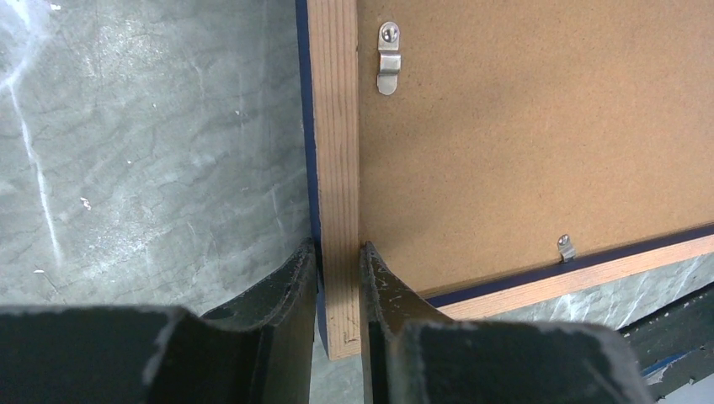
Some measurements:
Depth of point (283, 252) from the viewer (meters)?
0.15
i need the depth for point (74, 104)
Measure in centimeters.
11
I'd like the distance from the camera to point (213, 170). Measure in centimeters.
13
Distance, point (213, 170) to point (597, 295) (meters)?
0.25
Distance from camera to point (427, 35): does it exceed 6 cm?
Yes
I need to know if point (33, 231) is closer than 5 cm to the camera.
No
